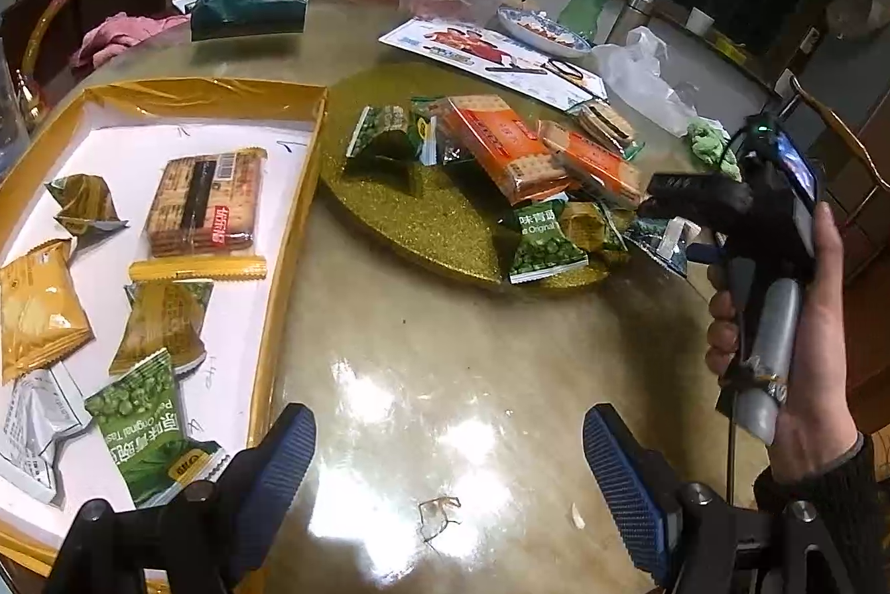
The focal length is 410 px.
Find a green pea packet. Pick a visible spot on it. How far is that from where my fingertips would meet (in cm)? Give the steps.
Where the fingertips would meet: pixel (448, 412), depth ≈ 13.1 cm
Green pea packet: pixel (546, 253), depth ≈ 24.8 cm
Ahead = object depth − fingertip depth = 24.8 − 13.1 = 11.7 cm
Right of the fingertips ≈ 6.1 cm
Down from the fingertips ≈ -6.7 cm
Total distance = √(ahead² + right² + down²) = √(11.7² + 6.1² + (-6.7)²) = 14.8 cm
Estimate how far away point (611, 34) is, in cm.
67.1
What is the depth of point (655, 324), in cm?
31.2
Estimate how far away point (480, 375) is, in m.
0.246
